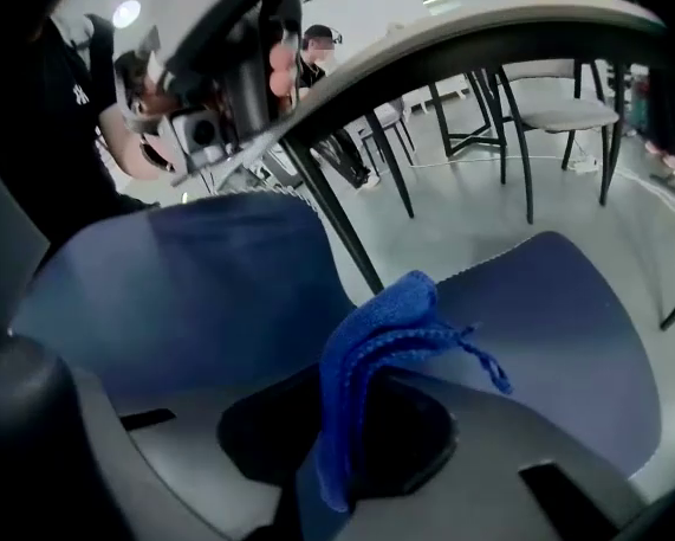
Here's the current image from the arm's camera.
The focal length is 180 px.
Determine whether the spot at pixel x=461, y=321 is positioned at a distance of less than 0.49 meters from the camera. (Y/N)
Y.
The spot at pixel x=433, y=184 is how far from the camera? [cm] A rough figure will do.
About 110 centimeters from the camera.
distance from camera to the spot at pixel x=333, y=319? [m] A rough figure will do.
That's 0.24 meters.
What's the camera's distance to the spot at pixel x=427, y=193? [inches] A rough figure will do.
That's 43 inches.
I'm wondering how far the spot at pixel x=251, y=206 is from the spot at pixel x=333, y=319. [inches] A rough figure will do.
Somewhere around 7 inches.
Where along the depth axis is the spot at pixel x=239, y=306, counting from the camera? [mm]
I'd estimate 161 millimeters.
